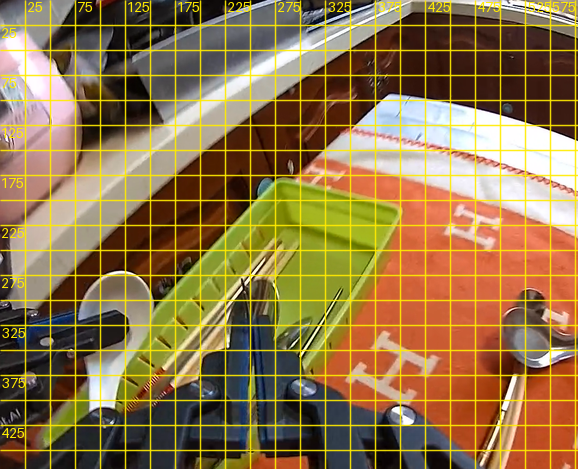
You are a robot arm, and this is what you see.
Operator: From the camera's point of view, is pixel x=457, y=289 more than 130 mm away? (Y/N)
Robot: Y
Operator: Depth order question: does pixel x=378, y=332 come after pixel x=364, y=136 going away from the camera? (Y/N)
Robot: N
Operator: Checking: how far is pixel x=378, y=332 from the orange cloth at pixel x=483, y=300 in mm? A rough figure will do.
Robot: ~86 mm
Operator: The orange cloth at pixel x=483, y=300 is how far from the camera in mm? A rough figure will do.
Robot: About 205 mm from the camera.
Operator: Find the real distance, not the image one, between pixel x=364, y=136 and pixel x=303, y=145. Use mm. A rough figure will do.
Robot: Looks like 161 mm.
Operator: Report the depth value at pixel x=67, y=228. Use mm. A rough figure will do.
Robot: The camera is 238 mm from pixel x=67, y=228.
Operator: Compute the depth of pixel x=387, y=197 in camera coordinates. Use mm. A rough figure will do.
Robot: The camera is 304 mm from pixel x=387, y=197.
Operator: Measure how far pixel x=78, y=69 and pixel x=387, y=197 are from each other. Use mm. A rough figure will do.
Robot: 414 mm
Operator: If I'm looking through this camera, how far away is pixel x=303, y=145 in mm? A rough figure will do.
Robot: It's roughly 532 mm from the lens.
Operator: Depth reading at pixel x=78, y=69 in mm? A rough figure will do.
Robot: Close to 314 mm.
